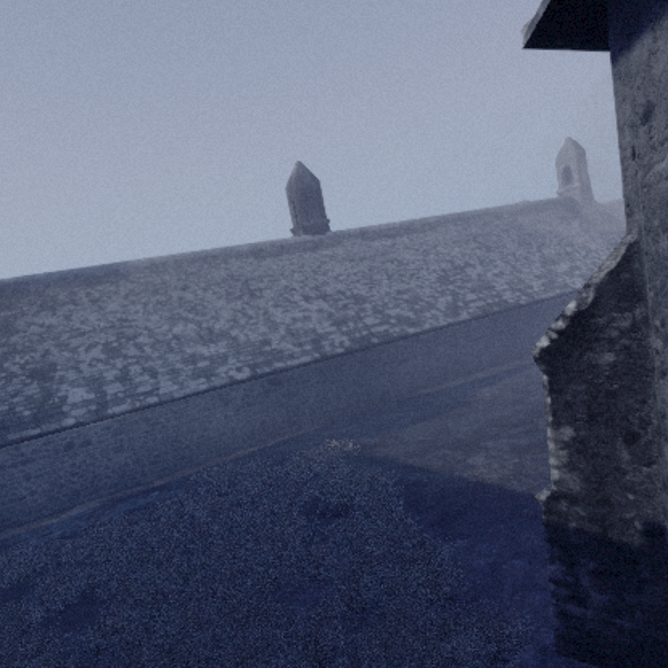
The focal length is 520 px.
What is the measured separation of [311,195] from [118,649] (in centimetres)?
2647

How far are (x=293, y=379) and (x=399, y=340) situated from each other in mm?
5828

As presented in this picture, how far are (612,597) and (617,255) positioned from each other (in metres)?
3.93

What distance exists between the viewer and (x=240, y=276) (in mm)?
26215

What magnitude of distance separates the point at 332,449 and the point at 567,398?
11.7 m

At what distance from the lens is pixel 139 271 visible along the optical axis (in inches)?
975

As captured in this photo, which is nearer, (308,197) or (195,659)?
(195,659)

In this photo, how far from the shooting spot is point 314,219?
101 ft

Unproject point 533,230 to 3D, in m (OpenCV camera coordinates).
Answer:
(12.88, -6.44, 36.46)

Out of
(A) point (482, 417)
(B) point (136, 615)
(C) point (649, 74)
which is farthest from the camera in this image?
(A) point (482, 417)

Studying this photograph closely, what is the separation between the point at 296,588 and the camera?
9.18m

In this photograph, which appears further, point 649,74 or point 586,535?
point 586,535

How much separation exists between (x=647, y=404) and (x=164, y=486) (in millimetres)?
15797

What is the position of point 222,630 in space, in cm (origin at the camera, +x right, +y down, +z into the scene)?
(-184, 488, 777)

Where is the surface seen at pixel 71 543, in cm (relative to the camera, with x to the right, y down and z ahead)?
(-713, 566, 1275)

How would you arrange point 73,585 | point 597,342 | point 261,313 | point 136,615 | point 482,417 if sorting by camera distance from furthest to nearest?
point 261,313, point 482,417, point 73,585, point 136,615, point 597,342

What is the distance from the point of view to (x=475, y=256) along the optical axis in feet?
106

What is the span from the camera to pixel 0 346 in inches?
755

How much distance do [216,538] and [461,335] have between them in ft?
62.3

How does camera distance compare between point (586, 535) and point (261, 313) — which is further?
point (261, 313)

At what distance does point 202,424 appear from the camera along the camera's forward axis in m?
19.8

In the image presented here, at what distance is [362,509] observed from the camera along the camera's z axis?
1175 cm

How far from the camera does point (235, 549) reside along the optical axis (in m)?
10.4
